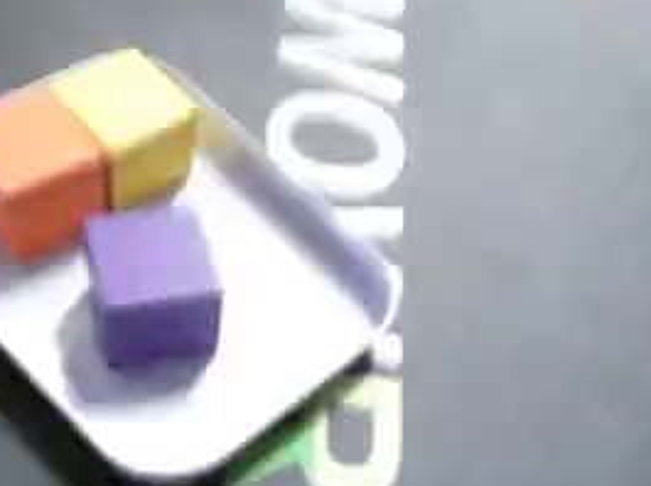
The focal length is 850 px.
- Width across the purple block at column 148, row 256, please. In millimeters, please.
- 21 mm.
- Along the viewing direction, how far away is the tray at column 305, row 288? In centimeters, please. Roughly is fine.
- 18 cm.
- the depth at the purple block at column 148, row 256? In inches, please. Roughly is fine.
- 6 in.
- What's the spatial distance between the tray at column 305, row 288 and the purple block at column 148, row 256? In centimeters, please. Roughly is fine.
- 4 cm.
